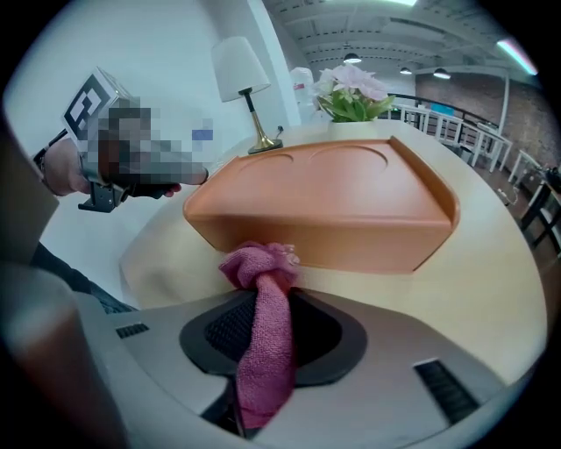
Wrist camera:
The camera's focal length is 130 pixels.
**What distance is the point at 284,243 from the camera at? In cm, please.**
11.5 cm

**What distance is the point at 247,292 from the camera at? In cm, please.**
9.2 cm

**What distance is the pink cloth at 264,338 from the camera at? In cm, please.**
7.6 cm

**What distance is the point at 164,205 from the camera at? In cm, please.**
41.4 cm

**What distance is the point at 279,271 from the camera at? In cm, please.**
10.2 cm

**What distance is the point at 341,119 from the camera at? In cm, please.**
22.9 cm

